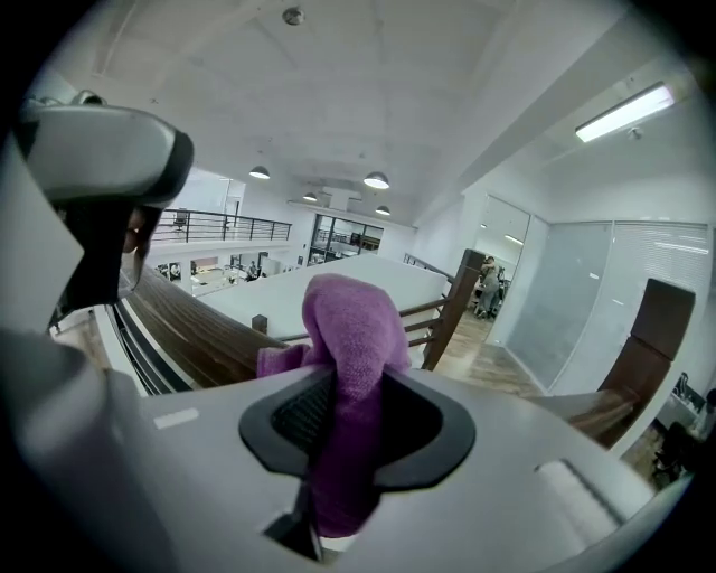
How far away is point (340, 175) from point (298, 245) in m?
3.991

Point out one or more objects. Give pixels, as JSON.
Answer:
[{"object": "cloth", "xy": [352, 326]}, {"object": "handrail", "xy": [191, 326]}]

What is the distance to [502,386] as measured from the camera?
4.626 ft

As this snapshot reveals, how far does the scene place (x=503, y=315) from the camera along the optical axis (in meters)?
2.299

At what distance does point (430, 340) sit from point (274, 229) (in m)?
7.569

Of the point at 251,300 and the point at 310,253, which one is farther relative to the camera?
the point at 310,253

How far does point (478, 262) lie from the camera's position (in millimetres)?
1241

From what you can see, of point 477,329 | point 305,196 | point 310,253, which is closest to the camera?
point 477,329

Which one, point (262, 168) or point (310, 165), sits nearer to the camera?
point (262, 168)

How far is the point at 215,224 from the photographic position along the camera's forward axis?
14.054 feet

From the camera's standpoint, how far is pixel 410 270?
150.0 centimetres

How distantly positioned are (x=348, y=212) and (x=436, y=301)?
643.2 centimetres

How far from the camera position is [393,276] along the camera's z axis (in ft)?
5.044

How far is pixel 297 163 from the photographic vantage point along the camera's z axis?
16.945ft

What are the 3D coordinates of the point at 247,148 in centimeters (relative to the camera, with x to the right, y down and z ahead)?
(-333.9, -389.9, 364.9)

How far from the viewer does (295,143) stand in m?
3.816

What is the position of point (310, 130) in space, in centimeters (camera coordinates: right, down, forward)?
(-121.5, -361.5, 317.7)

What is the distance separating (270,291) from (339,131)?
3840 millimetres
